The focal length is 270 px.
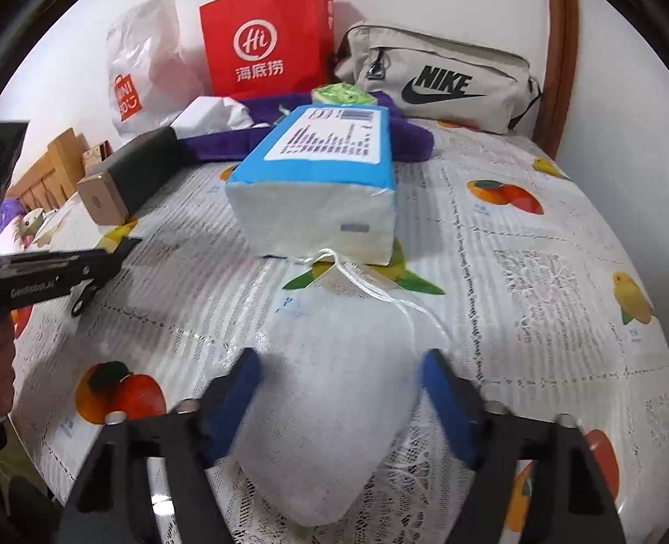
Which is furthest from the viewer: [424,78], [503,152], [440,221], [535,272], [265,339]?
[424,78]

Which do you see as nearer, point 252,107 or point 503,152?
point 503,152

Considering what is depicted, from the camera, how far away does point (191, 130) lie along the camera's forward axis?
0.30 meters

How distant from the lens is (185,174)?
0.28 metres

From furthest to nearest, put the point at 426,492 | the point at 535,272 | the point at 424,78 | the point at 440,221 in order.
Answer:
the point at 424,78 > the point at 440,221 > the point at 535,272 > the point at 426,492

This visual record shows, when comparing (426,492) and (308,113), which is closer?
(426,492)

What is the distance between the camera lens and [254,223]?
0.14m

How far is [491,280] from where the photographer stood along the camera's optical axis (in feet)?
0.47

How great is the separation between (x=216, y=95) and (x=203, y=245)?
0.44 m

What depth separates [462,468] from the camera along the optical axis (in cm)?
7.8

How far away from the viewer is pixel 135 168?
0.21 meters

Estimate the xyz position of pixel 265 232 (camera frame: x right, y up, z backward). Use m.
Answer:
(-0.040, 0.022, -0.150)

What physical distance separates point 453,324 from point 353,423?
0.231 feet

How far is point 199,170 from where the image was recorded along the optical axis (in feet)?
0.90

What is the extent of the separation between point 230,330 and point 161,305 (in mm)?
57

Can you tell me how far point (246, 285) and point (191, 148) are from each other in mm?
237

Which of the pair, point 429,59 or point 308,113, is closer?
point 308,113

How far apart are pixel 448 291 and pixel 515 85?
446 mm

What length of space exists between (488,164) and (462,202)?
11.8cm

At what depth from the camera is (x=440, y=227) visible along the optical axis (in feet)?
0.59

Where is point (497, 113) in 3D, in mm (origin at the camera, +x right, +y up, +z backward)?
(274, 275, -340)

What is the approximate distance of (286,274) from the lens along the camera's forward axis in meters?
0.15

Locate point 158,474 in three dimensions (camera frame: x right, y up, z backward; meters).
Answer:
(-0.081, -0.089, -0.076)
